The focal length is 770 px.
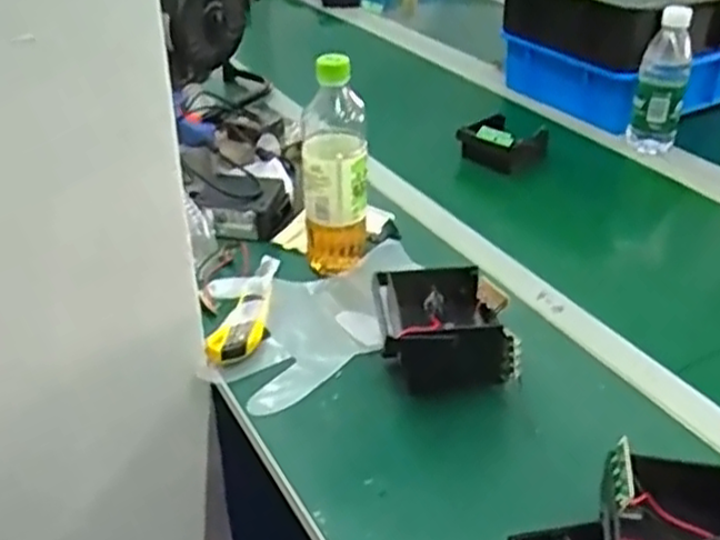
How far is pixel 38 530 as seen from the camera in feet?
2.306

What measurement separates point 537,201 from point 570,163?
67 millimetres

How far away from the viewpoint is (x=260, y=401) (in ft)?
2.075

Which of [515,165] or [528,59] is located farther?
[528,59]

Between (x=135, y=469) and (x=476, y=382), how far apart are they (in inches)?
12.68

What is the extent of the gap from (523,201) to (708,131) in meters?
0.377

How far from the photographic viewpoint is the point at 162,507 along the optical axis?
2.423ft

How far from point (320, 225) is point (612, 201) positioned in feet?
1.688

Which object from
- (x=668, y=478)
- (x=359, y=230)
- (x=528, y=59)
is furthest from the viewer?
(x=528, y=59)

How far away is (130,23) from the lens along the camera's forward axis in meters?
0.416

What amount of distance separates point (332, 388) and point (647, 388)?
0.284m

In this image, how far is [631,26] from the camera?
40.15 inches

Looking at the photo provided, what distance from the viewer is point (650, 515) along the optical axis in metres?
0.449

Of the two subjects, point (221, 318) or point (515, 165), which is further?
point (515, 165)

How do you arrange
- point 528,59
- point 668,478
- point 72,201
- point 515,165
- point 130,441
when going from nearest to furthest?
point 668,478 → point 72,201 → point 130,441 → point 515,165 → point 528,59

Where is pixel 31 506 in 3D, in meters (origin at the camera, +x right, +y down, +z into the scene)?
(-0.296, 0.213, 0.692)

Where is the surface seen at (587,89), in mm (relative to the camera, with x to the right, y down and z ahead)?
(321, -255, 1085)

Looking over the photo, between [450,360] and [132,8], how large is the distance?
345 millimetres

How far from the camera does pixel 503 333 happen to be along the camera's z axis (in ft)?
1.937

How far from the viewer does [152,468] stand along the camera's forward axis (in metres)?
0.707

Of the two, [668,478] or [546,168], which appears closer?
[668,478]

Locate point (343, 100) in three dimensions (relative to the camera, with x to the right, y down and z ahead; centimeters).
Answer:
(-1.5, -15.5, 70.2)

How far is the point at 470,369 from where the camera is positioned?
62.2cm
